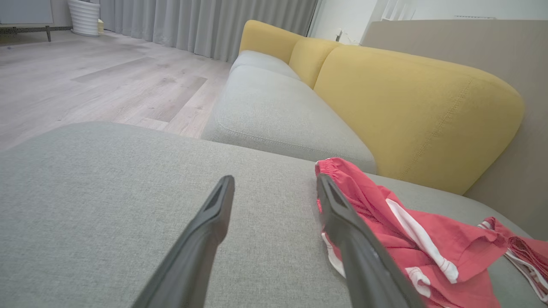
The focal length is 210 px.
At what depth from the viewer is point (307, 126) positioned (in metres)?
0.674

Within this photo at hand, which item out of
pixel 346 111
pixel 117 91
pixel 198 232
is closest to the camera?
pixel 198 232

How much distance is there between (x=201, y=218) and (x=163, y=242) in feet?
0.519

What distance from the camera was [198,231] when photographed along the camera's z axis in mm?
72

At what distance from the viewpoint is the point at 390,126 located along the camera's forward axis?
2.356ft

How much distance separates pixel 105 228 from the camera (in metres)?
0.198

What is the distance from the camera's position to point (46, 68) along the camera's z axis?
1.333m

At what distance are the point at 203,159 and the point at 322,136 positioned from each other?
420 millimetres

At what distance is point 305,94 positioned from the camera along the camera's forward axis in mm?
1077

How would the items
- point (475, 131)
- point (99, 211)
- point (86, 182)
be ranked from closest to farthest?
point (99, 211) < point (86, 182) < point (475, 131)

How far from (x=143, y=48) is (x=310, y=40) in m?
2.110

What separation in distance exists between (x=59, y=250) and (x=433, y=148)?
0.782m

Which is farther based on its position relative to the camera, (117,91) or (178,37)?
(178,37)

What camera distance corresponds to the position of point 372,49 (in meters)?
1.030

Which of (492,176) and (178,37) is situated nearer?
(492,176)

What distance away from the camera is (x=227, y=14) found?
3066 millimetres

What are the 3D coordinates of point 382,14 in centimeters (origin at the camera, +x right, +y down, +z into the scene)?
(81.0, -111.5, 152.1)

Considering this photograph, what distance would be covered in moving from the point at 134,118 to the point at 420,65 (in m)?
1.317

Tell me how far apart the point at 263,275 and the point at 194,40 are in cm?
380.4

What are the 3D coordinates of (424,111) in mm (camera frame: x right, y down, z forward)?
(441, -153, 603)

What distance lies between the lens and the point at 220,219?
80 millimetres

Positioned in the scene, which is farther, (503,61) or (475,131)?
(503,61)

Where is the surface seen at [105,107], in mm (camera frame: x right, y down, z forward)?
(-932, -312, 1126)
